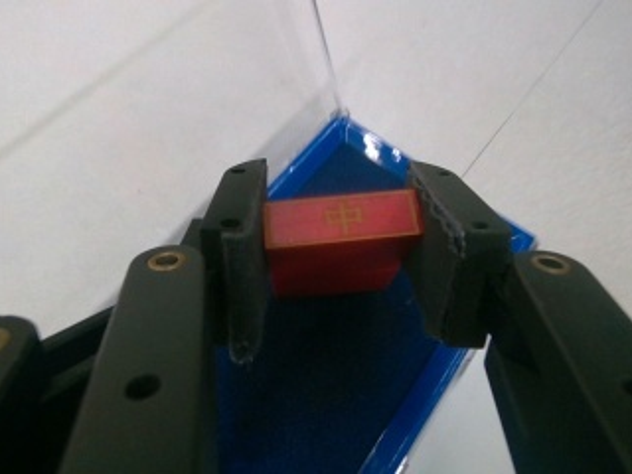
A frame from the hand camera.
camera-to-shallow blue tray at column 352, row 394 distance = 12cm
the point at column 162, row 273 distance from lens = 7cm
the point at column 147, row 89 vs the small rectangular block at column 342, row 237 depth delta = 8cm
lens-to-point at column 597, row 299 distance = 7cm
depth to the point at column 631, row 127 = 19cm
